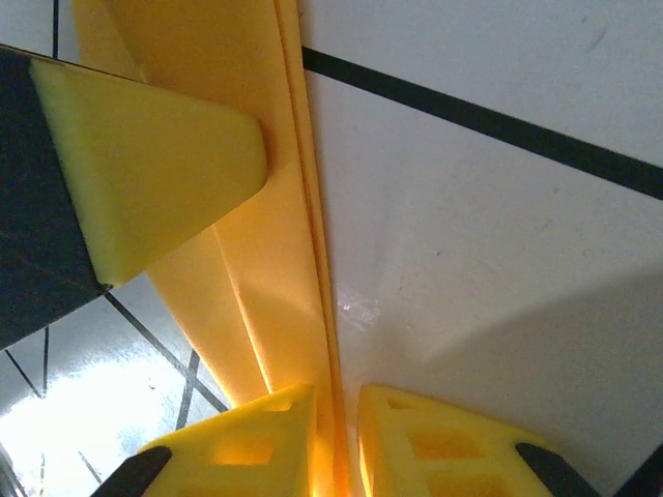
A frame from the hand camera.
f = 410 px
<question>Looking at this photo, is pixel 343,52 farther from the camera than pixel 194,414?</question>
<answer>no</answer>
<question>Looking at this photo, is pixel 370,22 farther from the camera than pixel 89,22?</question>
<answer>no</answer>
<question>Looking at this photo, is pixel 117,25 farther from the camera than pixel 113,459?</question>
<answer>no</answer>
